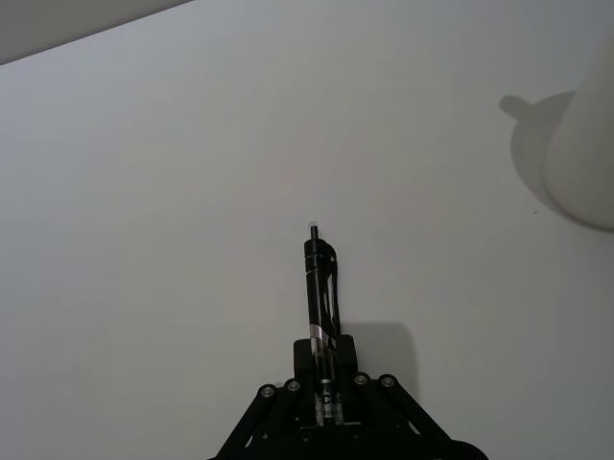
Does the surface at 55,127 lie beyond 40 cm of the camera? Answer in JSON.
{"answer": false}
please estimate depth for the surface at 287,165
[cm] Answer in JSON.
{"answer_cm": 22.4}
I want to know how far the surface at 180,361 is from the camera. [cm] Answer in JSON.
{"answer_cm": 18.5}
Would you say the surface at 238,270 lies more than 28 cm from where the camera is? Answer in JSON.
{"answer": false}
